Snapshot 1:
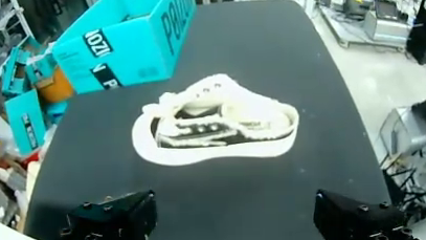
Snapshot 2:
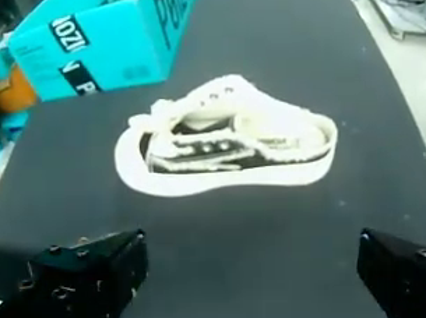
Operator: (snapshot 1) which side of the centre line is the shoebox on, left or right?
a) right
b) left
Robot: b) left
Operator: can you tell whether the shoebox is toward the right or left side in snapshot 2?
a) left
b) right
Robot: a) left
